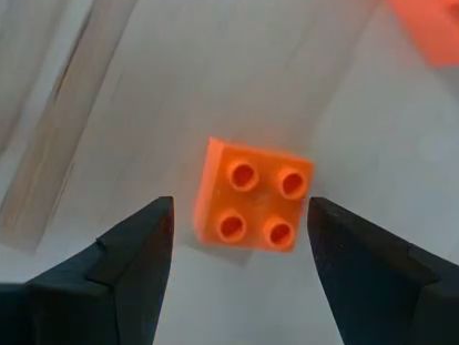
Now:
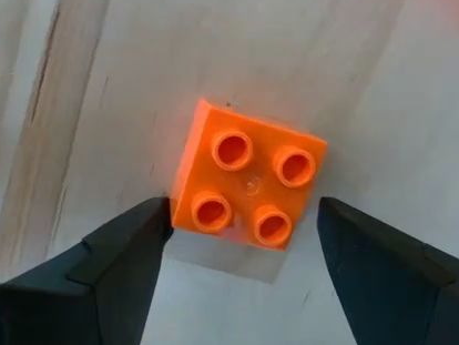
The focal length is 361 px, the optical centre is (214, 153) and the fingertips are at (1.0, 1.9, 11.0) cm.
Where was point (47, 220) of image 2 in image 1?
[53, 189]
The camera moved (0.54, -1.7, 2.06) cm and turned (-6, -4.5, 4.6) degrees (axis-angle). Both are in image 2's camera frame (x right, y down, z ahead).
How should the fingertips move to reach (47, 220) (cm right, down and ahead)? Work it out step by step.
In image 1: (53, 189)
Lens distortion: small
Corrected for the turn = (53, 189) rotated by (6, 4.5, -4.6) degrees = (89, 162)
Parallax in y = 162 − 220 = -58 px
Pixels from centre = 162 − 153 = 9 px
Depth = (focal length × move down − pixels from centre × move ahead) ÷ parallax = (361 × (-1.7) − 9 × 2.06) ÷ (-58) = (-613.7 − 18.54) ÷ (-58) = -632.24 ÷ (-58) = 10.9 cm
Right of the camera = (x − centre x) × depth ÷ focal length = (47 − 214) × 10.9 ÷ 361 = -5.0 cm
Down from the camera = (y − centre y) × depth ÷ focal length = (220 − 153) × 10.9 ÷ 361 = 2.0 cm
From the fingertips = (right, down, depth) − fingertips = (-5.0, 2.0, 10.9) − (1.0, 1.9, 11.0) = (-6.0, 0.1, -0.1) cm
Would closing now pinch that exact spot? no
